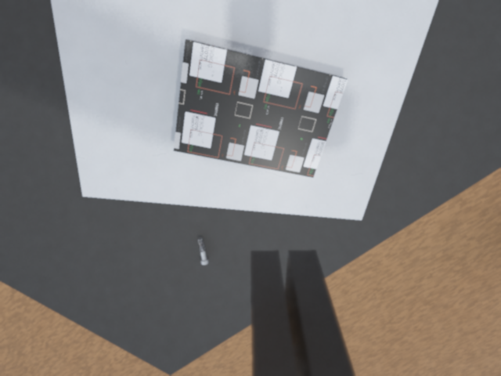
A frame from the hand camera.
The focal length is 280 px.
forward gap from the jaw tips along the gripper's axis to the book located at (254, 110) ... 10.2 inches
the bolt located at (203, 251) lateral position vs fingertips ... left: 3.1 inches
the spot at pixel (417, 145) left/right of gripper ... right
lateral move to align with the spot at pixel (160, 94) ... left: 4.4 inches
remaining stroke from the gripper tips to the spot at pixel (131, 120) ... 10.8 inches
